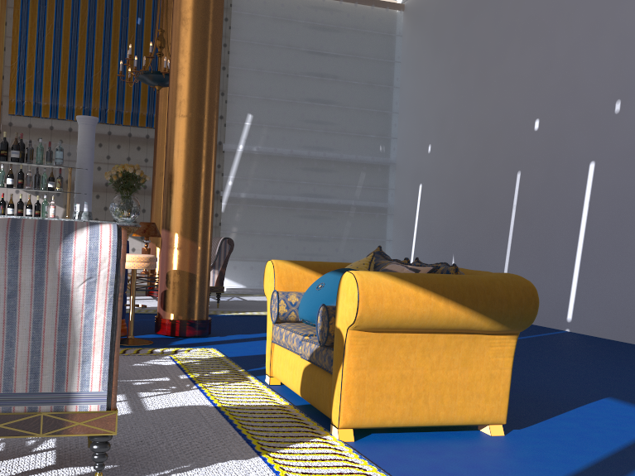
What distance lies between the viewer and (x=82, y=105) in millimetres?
12487

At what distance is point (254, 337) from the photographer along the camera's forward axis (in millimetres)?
7282

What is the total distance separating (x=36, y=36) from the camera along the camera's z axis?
481 inches

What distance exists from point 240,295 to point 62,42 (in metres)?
5.27

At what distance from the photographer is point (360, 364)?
3574 millimetres

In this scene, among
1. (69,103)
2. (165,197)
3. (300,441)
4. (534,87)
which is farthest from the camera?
(69,103)

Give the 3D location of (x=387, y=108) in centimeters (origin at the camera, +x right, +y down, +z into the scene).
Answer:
(137, -254, 1442)

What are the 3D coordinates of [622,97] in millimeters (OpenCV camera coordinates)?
(3599, -1664, 8805)

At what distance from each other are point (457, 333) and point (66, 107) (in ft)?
34.3

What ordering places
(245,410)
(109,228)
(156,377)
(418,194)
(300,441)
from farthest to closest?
(418,194)
(156,377)
(245,410)
(300,441)
(109,228)

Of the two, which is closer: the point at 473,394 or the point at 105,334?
the point at 105,334

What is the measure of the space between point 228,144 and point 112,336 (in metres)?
11.0

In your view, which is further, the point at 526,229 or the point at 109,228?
the point at 526,229

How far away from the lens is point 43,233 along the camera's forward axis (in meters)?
2.41

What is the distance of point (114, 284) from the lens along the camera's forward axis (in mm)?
2511

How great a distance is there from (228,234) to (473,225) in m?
4.42

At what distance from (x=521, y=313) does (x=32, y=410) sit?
7.63 ft

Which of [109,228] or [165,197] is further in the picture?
[165,197]

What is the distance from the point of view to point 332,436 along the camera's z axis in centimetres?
362

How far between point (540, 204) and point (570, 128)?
110cm

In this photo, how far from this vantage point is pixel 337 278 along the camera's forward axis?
4304 mm

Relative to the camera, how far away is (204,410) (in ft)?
13.2

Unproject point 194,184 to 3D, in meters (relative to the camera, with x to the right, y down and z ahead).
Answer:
(-1.17, -0.51, 6.96)
